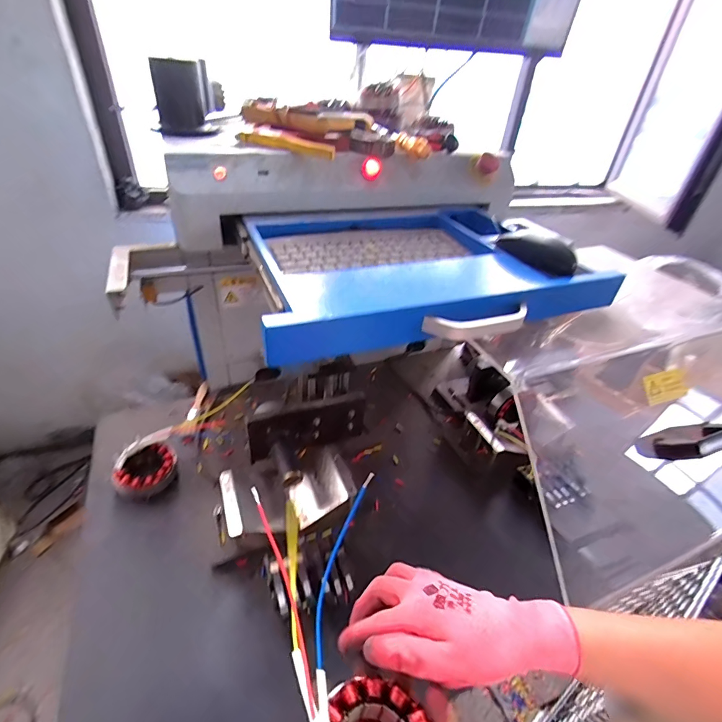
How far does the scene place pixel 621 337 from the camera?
4.702ft

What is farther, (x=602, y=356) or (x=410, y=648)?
(x=602, y=356)

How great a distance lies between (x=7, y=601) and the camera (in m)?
1.157

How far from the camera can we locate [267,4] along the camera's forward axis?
1.046 metres

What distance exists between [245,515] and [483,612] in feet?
1.148

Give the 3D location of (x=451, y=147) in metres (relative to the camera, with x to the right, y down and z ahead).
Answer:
(0.165, -0.390, 0.726)

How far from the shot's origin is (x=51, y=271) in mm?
1292

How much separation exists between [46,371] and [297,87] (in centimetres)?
136.9

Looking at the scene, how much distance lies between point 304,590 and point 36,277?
1.379 meters

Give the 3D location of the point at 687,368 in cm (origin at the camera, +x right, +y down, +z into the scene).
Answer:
(110.4, 2.4, 134.0)

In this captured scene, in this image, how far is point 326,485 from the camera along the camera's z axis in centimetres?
60.4

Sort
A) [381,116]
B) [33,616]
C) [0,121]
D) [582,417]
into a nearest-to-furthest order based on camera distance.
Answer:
[381,116]
[582,417]
[0,121]
[33,616]

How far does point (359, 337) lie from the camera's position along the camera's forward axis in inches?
16.61

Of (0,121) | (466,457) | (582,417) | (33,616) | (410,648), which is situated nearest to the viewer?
(410,648)

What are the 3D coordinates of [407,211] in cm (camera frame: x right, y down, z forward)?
(7.9, -25.8, 68.2)

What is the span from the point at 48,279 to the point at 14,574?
0.924m

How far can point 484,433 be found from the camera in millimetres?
692

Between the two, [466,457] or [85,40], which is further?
[85,40]

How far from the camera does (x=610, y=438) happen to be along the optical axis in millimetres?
945

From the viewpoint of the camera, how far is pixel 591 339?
1.469m

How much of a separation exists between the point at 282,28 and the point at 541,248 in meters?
1.031

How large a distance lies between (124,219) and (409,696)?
4.602 feet
